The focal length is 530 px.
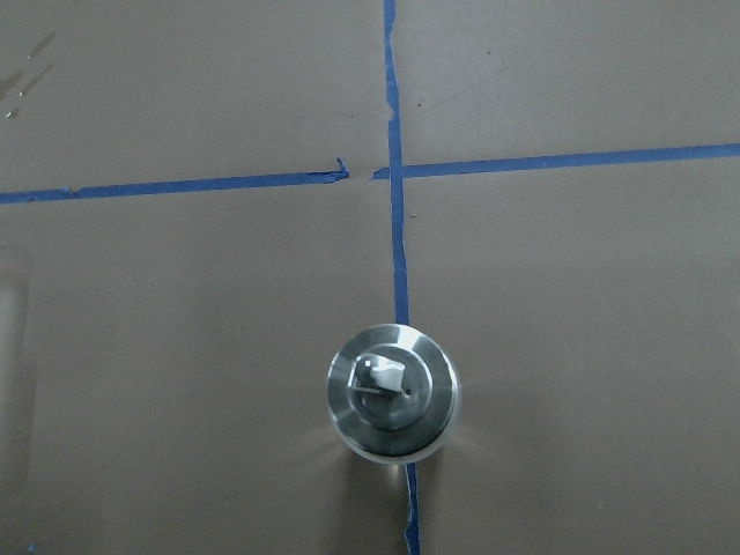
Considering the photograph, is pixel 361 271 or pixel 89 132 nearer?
pixel 361 271

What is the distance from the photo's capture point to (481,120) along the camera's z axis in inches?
16.60

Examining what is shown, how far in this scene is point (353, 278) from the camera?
1.300 ft

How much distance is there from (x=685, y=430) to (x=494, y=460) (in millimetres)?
127

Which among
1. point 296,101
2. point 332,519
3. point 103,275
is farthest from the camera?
point 296,101

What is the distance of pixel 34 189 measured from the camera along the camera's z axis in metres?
0.436

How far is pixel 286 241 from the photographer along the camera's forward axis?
0.408 meters

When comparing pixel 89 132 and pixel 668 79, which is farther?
pixel 89 132

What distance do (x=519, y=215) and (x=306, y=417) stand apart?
0.214 metres

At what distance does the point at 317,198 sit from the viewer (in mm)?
415

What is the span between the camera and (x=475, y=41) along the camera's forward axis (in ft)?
1.446

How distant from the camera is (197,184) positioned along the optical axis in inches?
16.75

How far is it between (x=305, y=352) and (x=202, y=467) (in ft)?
0.345

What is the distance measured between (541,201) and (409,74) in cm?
15.0

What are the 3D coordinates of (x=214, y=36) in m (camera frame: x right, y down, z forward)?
(-0.135, -0.207, 0.461)

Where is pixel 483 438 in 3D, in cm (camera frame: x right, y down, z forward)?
(7.6, 11.0, 36.0)

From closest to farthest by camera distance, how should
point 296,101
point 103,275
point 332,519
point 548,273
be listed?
point 332,519
point 548,273
point 103,275
point 296,101

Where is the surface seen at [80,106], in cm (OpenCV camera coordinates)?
(-24.7, -14.3, 45.3)

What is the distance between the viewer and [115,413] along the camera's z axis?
38.3 centimetres

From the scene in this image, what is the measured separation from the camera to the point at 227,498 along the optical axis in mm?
363

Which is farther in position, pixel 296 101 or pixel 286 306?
pixel 296 101

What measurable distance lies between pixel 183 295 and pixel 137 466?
0.124 m

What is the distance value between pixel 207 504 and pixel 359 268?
19.4 centimetres
